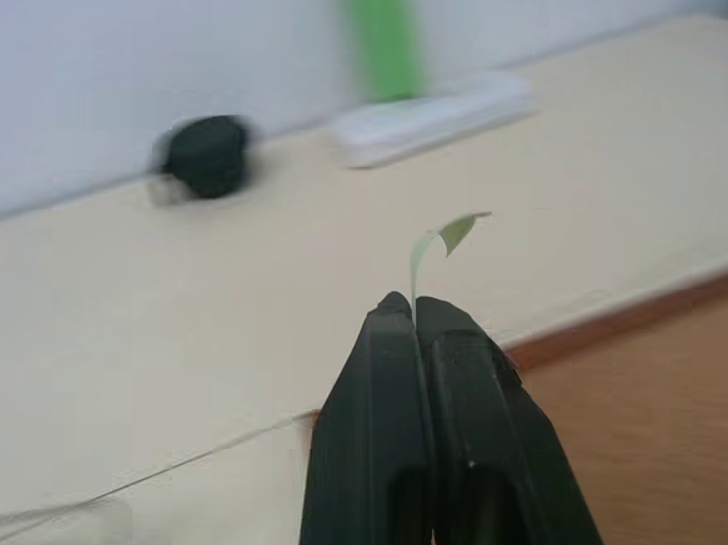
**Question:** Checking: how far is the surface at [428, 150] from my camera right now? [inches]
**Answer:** 17.8 in

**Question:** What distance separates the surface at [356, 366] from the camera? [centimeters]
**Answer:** 7.2 cm

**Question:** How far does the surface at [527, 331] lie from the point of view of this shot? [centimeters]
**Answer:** 24.9 cm

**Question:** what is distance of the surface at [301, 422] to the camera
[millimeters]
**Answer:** 236 mm

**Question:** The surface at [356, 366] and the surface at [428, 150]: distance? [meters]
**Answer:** 0.406 m

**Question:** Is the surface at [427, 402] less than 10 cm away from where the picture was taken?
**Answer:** yes

